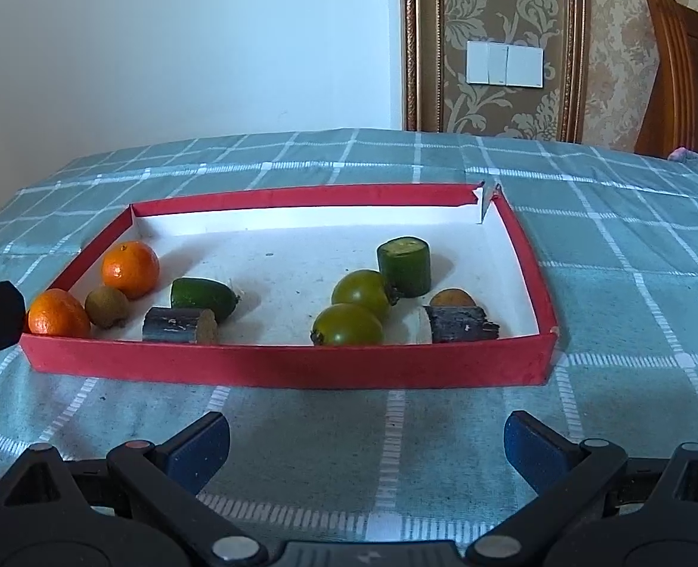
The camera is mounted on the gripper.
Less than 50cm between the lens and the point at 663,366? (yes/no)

yes

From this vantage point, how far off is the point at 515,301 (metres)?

About 0.260m.

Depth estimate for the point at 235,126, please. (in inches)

Roughly 34.6in.

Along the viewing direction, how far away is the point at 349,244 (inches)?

Its depth is about 13.2in.

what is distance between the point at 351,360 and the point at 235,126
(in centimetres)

80.9cm

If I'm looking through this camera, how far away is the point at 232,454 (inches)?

I'd say 7.4in.

